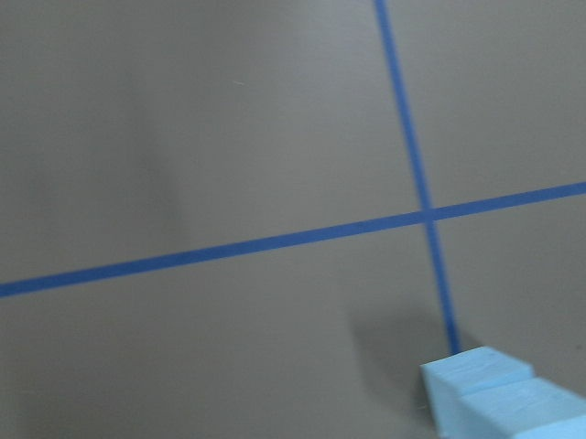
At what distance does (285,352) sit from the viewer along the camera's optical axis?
0.337m

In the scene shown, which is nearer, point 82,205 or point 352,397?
point 82,205

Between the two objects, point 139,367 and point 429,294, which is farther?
point 429,294

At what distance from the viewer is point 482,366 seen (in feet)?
1.047

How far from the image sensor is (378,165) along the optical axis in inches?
13.79

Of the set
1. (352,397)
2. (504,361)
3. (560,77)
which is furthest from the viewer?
(560,77)

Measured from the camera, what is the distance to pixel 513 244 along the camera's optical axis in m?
0.362

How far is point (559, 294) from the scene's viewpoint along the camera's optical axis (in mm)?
366

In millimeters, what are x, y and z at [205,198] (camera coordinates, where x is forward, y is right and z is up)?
(333, -69, 18)

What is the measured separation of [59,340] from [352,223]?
242mm

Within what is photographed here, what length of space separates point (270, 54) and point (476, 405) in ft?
0.972

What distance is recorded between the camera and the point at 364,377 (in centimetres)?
34.4

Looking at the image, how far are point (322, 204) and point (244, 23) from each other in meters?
0.158

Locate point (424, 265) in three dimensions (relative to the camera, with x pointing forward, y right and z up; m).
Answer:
(0.353, 0.109, -0.037)

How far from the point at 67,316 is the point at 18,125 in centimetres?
14.8

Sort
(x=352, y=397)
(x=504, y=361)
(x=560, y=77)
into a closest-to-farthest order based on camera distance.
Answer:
1. (x=504, y=361)
2. (x=352, y=397)
3. (x=560, y=77)

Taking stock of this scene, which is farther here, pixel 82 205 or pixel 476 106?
pixel 476 106

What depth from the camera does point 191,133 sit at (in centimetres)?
33.3

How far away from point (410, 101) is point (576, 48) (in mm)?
163

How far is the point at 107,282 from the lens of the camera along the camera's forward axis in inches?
12.70

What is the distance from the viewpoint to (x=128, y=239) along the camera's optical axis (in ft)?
1.068

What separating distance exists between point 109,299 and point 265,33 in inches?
9.53

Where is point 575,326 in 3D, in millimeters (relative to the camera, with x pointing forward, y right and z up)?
(367, 245, -91)
